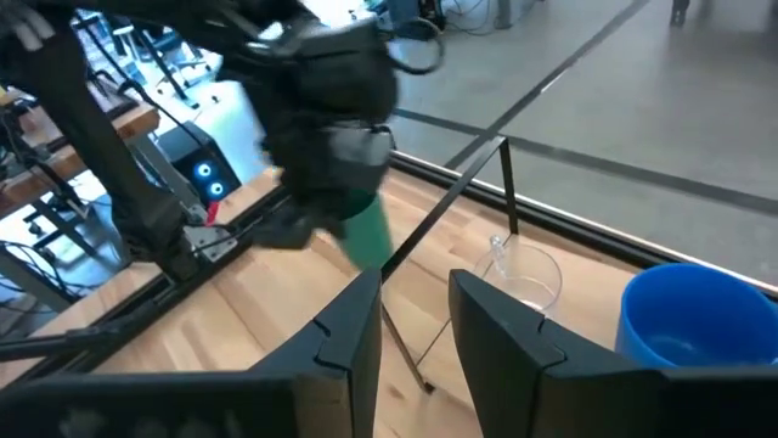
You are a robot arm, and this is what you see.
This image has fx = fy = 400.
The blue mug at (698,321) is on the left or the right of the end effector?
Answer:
right
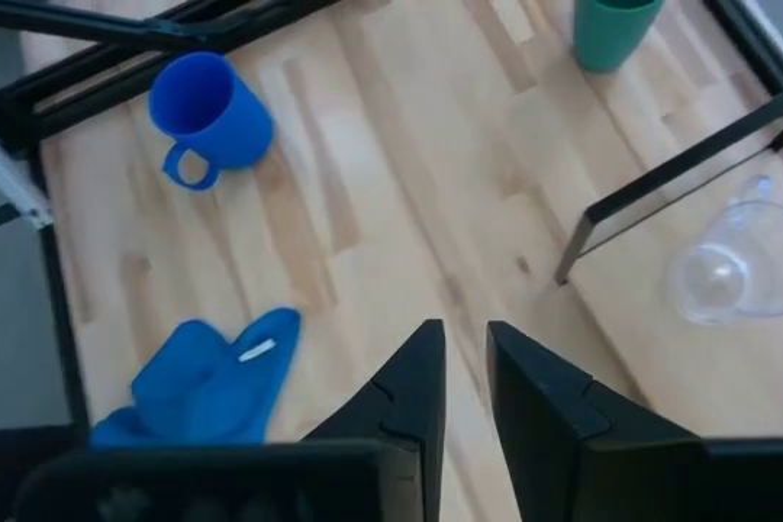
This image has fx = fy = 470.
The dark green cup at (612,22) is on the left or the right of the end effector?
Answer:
right
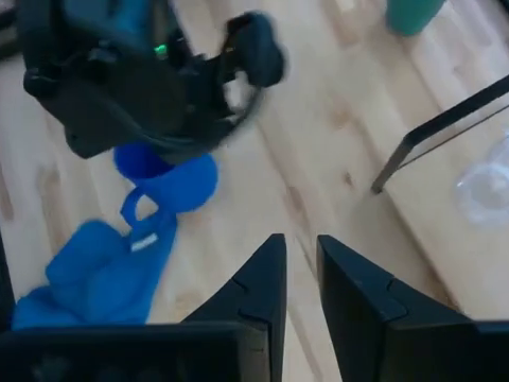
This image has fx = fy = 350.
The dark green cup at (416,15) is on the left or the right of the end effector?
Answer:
right
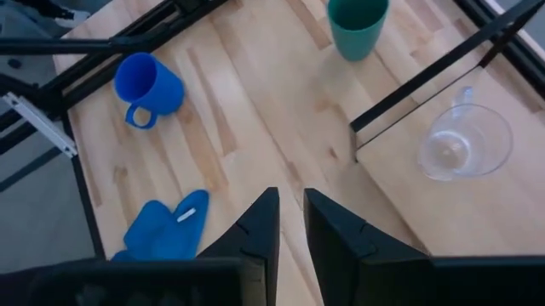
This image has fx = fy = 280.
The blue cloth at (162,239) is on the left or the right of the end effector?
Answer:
left
